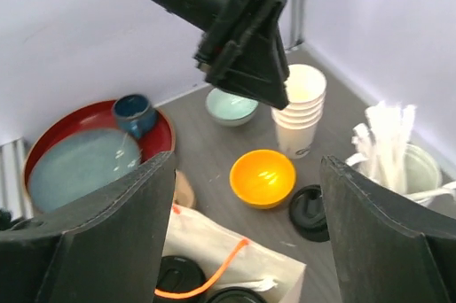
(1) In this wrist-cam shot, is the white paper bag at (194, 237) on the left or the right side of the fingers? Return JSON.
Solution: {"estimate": "left"}
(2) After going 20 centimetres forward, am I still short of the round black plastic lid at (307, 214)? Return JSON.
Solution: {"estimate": false}
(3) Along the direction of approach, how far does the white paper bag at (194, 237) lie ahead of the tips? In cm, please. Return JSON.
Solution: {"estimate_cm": 6.2}
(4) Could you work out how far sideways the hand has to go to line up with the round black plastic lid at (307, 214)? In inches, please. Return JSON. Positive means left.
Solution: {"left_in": -3.6}
